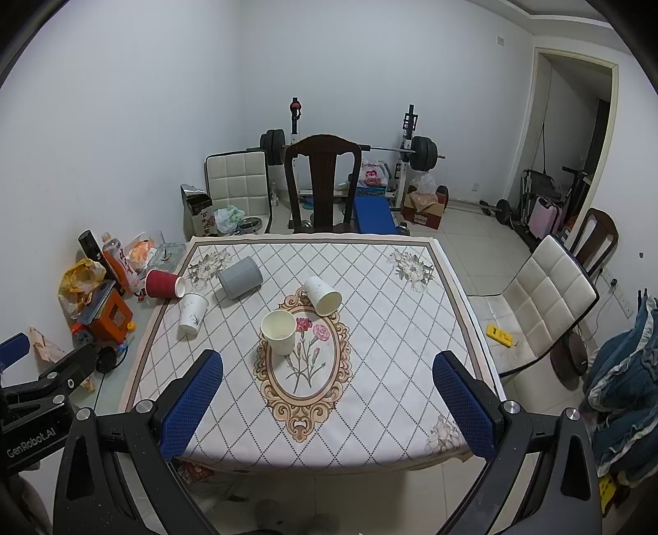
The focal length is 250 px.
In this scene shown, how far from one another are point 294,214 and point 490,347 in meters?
1.238

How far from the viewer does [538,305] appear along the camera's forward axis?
0.829 metres

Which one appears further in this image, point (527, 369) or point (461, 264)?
point (461, 264)

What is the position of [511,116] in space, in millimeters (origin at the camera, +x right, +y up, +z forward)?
(2025, 1784, 1772)

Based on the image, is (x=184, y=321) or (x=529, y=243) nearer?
(x=184, y=321)

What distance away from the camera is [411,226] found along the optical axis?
7.385 feet

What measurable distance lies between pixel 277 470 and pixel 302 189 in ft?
8.022

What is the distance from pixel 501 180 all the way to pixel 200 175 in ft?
10.246

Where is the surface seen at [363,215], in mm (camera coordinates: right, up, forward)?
(286, 498, 1910)

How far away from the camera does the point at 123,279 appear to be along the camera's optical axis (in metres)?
0.615

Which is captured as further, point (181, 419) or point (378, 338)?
point (378, 338)

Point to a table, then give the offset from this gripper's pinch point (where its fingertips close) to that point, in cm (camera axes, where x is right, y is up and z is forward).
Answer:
(391, 329), offset (15.8, -8.7, 47.6)

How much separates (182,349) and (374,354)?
0.471 meters

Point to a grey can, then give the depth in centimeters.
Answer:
[241,277], 63.2 centimeters

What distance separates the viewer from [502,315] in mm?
986

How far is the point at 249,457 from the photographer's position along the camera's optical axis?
381mm

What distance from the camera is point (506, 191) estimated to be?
242.0cm

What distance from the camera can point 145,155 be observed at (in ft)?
2.522

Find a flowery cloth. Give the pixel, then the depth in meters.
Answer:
[230, 403], 0.460 meters

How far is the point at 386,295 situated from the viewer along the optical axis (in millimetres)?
685
